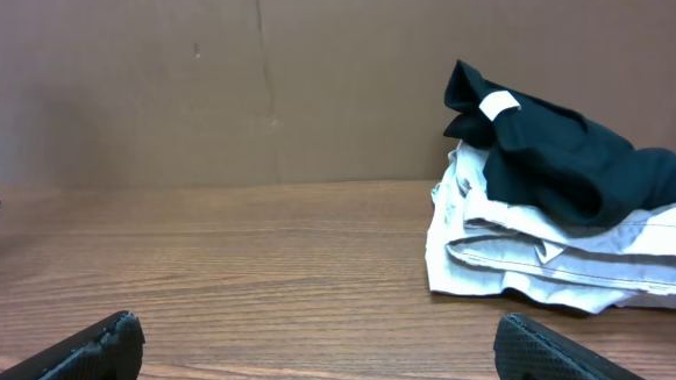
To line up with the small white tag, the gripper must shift right.
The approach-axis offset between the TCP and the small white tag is 29.8 centimetres.
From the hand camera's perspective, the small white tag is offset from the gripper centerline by 0.2 centimetres up.
